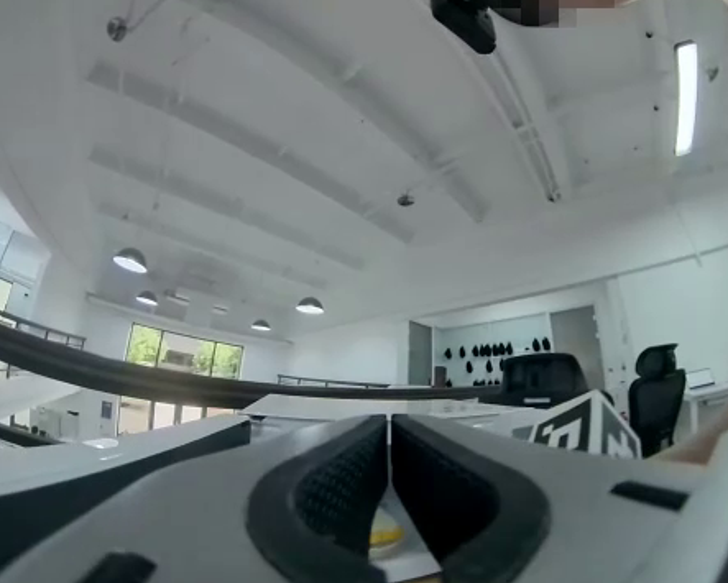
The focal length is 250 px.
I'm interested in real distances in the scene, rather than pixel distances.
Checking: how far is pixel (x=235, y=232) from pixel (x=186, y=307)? Somewhere around 2.85 meters.
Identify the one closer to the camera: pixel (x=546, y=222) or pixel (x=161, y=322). Pixel (x=546, y=222) is nearer.
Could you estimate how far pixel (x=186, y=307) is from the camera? Roughly 5.84 meters.
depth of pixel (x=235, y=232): 4.72 meters.
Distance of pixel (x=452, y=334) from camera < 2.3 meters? no
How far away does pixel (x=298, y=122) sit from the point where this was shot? It's 2.61 meters away.
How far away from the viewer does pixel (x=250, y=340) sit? About 6.32 meters.
